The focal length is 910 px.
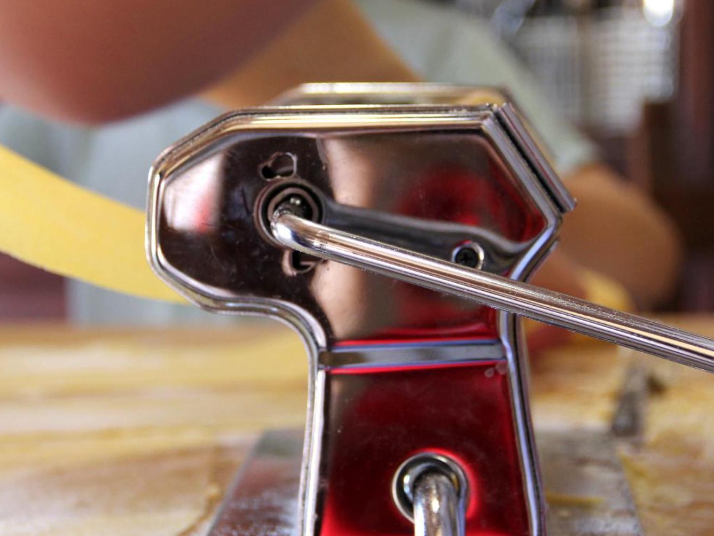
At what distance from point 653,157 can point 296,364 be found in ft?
2.83

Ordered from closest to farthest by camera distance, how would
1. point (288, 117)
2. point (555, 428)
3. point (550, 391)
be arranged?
point (288, 117) → point (555, 428) → point (550, 391)

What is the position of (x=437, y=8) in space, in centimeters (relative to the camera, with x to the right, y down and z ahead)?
(12, -40, 140)

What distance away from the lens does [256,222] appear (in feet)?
0.70

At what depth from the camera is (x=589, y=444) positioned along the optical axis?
33cm

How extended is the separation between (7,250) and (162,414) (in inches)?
7.6

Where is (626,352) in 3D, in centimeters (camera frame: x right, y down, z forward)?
(17, 5, 59)

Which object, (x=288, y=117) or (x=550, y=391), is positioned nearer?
(x=288, y=117)

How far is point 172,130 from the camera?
3.34 feet

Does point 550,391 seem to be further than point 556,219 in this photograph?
Yes

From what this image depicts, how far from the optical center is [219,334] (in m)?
0.79

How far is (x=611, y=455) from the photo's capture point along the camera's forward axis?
32cm

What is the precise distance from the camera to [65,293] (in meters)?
1.97

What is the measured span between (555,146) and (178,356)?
2.58ft

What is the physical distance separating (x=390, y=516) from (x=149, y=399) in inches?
11.3

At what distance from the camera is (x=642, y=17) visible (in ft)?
8.26

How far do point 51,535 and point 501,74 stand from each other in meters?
1.14

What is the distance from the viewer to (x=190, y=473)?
1.09 feet

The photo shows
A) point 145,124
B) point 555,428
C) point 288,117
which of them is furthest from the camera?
point 145,124

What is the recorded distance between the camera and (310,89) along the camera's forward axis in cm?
29

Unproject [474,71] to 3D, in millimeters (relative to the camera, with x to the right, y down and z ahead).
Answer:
(164, -275, 1287)

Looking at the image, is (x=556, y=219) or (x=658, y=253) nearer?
(x=556, y=219)

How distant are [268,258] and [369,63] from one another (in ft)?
0.66
